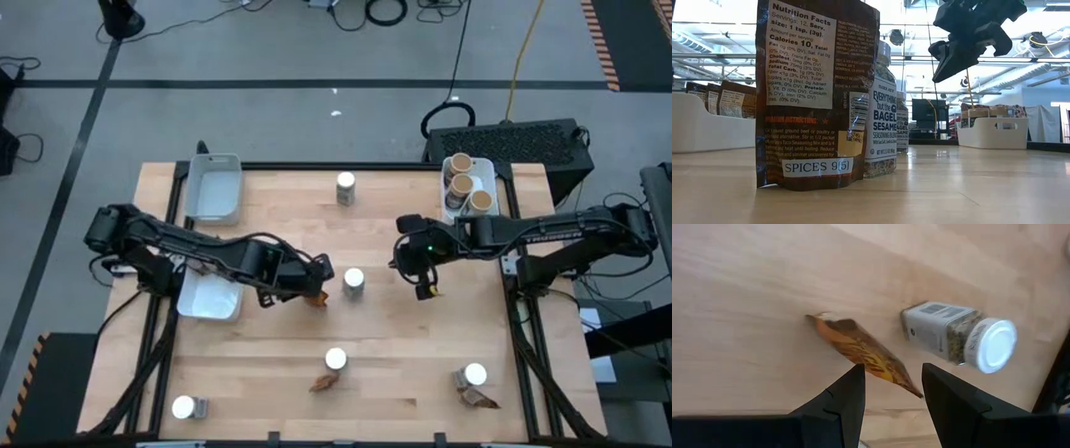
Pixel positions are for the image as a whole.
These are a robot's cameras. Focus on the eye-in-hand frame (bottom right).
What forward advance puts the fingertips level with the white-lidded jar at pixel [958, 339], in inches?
2.5 inches.
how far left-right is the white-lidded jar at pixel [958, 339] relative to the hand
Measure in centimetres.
6.2 centimetres right.
